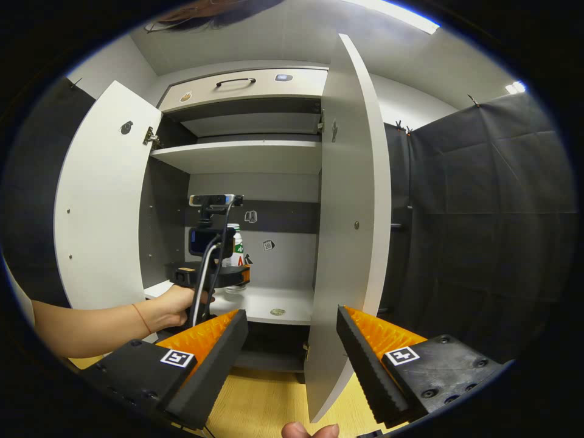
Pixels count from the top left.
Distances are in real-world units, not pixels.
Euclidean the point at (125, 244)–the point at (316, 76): 71 centimetres
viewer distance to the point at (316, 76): 41 centimetres
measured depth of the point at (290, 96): 41 centimetres
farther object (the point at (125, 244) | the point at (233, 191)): The point at (233, 191)
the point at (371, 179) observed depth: 14 centimetres
